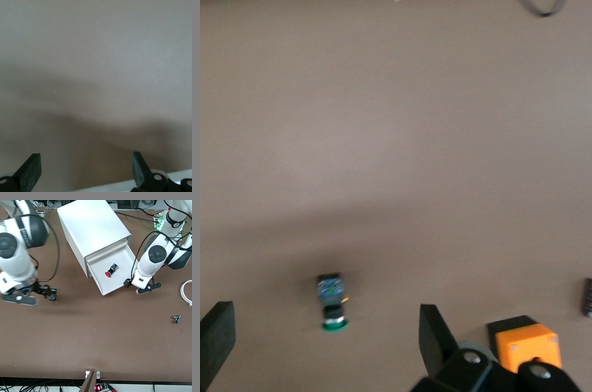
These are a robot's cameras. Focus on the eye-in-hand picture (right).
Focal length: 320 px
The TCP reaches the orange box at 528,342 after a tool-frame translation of 26.7 cm right, 17.9 cm down and 26.1 cm forward.
